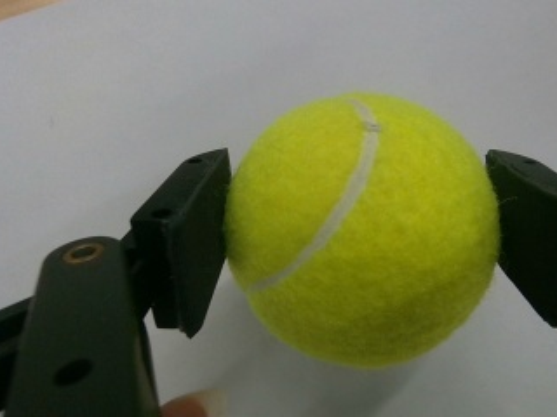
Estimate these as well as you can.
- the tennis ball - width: 55 millimetres
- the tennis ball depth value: 61 millimetres
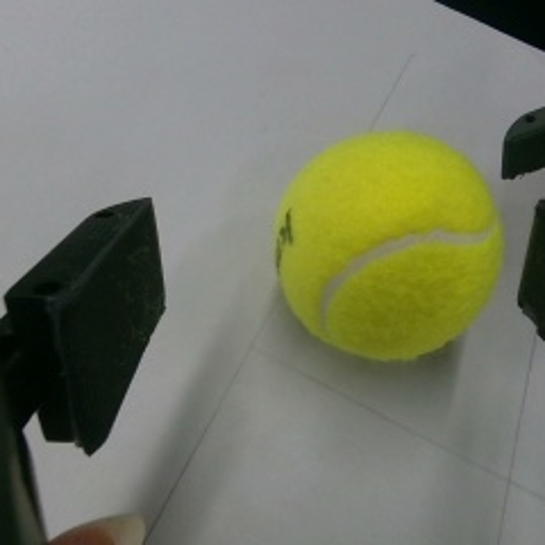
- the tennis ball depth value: 119 millimetres
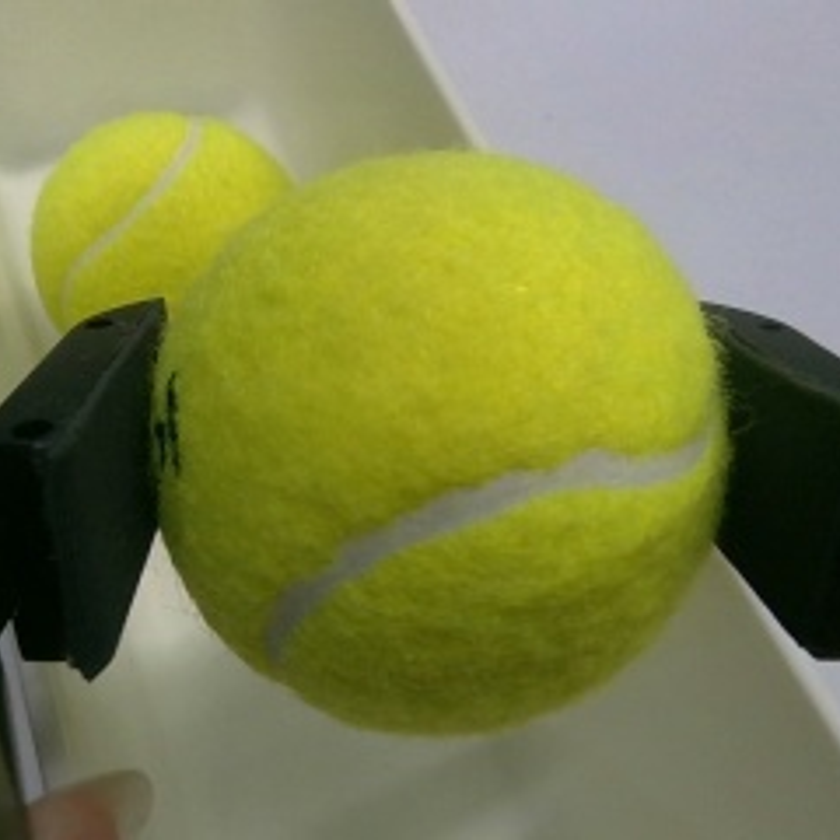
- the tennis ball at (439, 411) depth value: 58 millimetres
